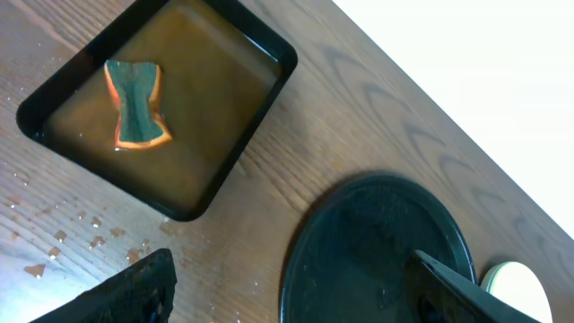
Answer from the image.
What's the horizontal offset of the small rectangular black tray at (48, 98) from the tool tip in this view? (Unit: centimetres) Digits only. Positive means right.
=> -23.0
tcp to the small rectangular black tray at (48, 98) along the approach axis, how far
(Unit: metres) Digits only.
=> 0.203
